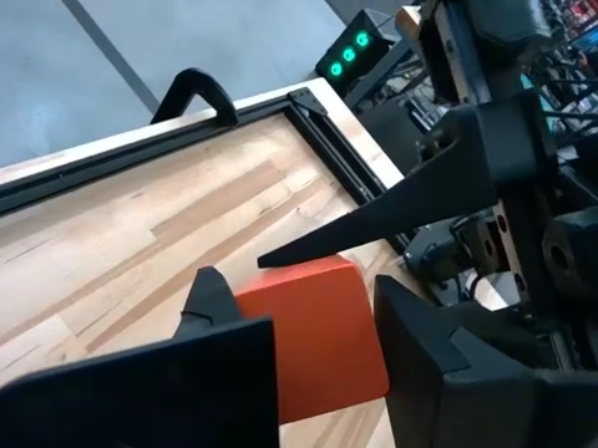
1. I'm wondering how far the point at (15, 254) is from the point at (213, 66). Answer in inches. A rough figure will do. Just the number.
76
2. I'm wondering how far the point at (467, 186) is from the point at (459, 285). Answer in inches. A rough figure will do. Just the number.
23
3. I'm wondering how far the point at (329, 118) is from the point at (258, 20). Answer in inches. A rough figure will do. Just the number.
86
